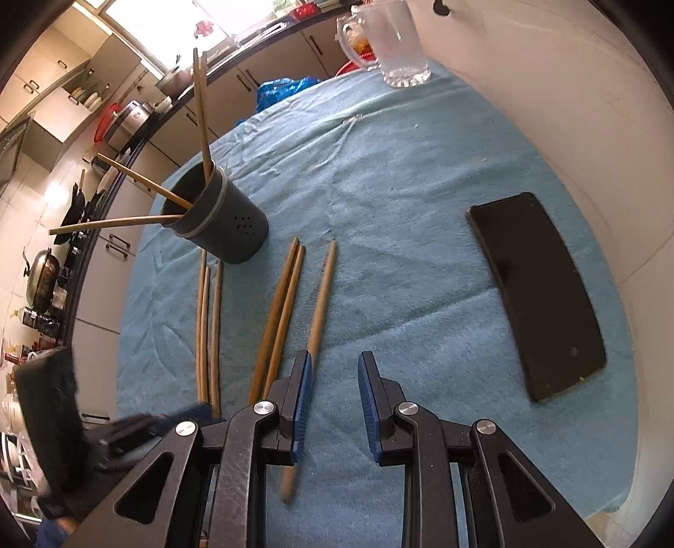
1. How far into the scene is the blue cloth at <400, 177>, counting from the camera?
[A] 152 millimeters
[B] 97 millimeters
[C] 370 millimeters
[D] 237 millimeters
[D]
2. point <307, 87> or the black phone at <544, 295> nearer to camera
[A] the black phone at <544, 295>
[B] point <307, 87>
[A]
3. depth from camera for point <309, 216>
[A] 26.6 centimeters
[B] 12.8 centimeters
[A]
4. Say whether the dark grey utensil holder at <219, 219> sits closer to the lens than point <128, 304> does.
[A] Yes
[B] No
[A]
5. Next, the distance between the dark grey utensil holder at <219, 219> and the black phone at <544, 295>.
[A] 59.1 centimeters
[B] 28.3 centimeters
[B]
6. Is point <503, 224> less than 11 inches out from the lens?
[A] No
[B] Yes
[B]
